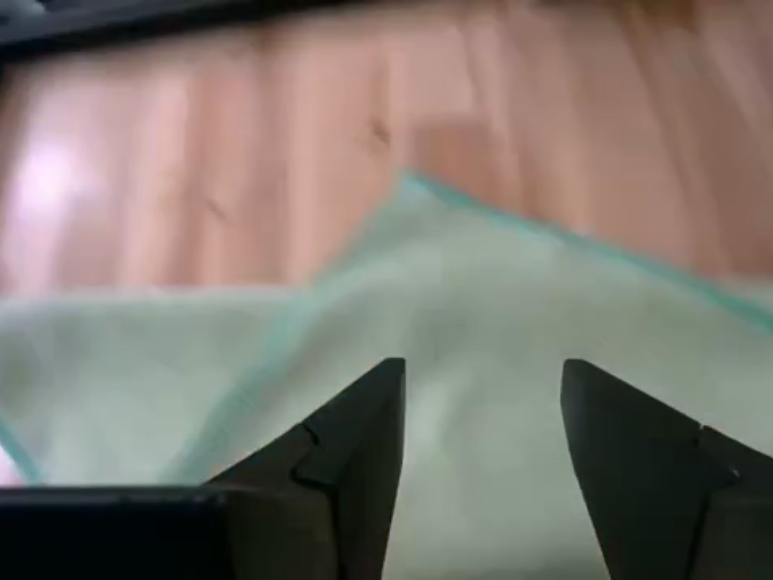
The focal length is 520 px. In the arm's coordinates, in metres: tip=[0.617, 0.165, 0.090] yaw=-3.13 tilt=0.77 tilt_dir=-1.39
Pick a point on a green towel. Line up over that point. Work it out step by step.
Green towel: at (467, 290)
Spot straight below the gripper: (513, 440)
Gap right in the picture ≈ -0.014 m
Gap up in the picture ≈ 0.057 m
Picture right, in the arm's axes = (cos(yaw), sin(yaw)) = (cos(-3.13), sin(-3.13)) = (-1.000, -0.012)
Picture up, in the arm's axes = (-sin(yaw), cos(yaw)) = (0.012, -1.000)
Move = gap right · picture right + gap up · picture up = -0.014 · (-1.000, -0.012) + 0.057 · (0.012, -1.000) = (0.015, -0.057) m
Target = tip + move = (0.617, 0.165) + (0.015, -0.057) = (0.632, 0.108) m
Distance to move = √(0.015² + (-0.057)²) = 0.059 m
Already lined up (within 0.02 m)? 0.059 ≥ 0.02, so no
